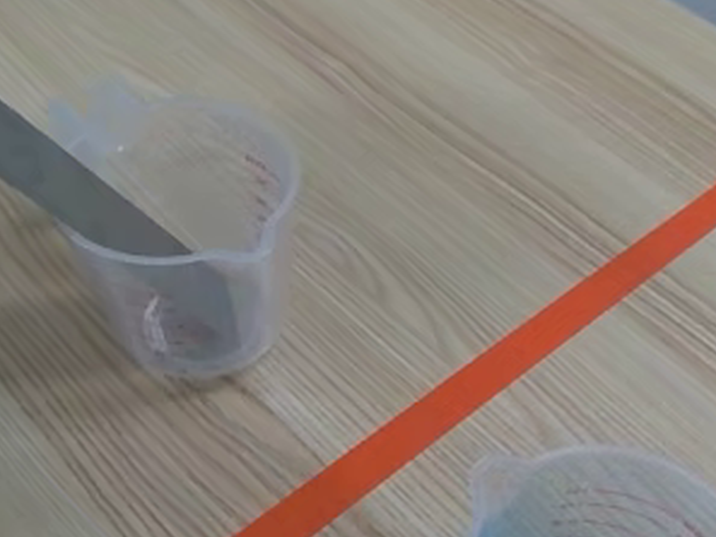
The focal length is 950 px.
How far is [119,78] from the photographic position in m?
0.549

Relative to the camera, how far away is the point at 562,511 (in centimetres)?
30.7

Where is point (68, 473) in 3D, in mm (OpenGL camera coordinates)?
(-114, -82, -380)

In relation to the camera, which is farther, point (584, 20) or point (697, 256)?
point (584, 20)

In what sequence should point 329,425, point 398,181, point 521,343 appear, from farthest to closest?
point 398,181, point 521,343, point 329,425

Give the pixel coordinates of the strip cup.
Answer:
(182,244)

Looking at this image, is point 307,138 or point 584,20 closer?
point 307,138

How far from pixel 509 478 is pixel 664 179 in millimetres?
272

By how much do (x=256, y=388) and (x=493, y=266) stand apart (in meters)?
0.131

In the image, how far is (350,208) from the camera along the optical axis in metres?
0.483

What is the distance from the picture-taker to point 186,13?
0.593 metres

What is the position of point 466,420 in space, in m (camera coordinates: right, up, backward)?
(0.047, -0.065, -0.398)

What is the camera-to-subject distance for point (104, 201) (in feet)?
1.274

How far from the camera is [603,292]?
44.9cm

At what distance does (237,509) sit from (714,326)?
0.776 feet

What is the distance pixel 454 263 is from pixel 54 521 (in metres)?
0.213

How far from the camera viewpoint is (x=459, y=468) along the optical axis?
38.2cm

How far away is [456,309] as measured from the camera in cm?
44.0
